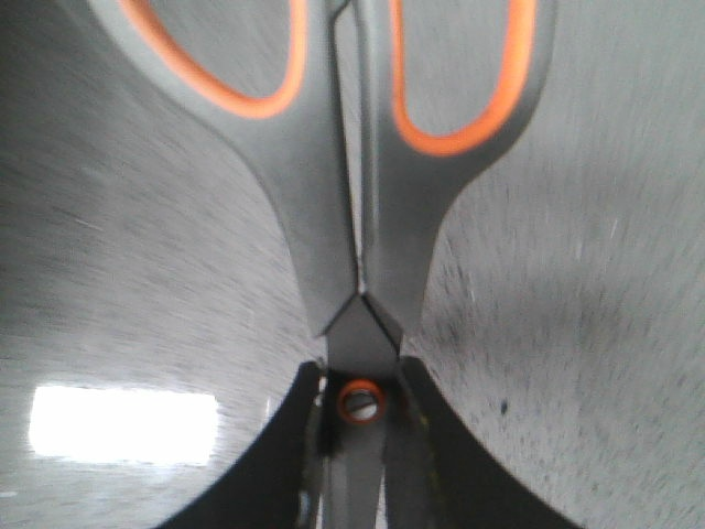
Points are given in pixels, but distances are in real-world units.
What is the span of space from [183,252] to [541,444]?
227 millimetres

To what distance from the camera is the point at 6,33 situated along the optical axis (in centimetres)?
30.4

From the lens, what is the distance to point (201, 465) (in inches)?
11.23

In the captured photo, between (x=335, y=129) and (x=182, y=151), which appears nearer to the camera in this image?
(x=335, y=129)

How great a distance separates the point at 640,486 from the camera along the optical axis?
0.309 meters

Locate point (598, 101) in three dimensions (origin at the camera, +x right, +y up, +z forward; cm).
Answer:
(15.1, 9.4, 34.0)

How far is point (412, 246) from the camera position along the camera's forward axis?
101 mm

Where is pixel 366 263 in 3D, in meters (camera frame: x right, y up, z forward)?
(0.002, -0.002, 0.103)

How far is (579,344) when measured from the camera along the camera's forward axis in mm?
317

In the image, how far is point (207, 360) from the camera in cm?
29.3

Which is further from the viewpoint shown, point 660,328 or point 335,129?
point 660,328

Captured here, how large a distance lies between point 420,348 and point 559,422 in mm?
90

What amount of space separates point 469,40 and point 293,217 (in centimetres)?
28.4

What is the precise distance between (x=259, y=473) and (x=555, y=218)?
0.290m

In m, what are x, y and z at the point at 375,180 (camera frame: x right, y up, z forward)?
(0.003, 0.013, 0.095)

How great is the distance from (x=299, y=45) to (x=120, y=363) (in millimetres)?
251

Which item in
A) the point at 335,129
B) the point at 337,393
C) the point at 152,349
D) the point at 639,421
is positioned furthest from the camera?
the point at 639,421

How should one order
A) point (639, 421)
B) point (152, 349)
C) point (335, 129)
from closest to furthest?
point (335, 129)
point (152, 349)
point (639, 421)

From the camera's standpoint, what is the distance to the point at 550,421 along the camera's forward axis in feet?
1.013

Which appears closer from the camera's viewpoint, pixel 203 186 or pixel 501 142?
pixel 501 142

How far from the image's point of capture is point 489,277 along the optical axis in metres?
0.316

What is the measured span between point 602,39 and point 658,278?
0.506 feet

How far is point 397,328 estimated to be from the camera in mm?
110
